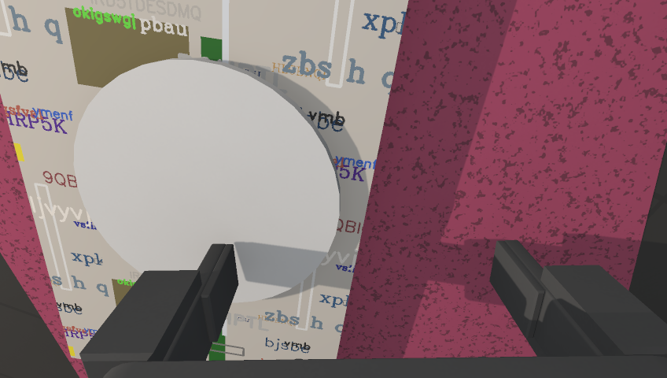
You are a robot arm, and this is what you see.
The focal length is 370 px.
**I need to know: is the book located at 249,35 nearer the camera than pixel 512,326 is? (Y/N)**
Y.

**Looking at this photo, what's the depth of the coaster located at 208,173?**
Roughly 4.6 in from the viewpoint.

**Check the photo: how much farther is pixel 386,299 than pixel 393,105?**
Roughly 1.4 in.

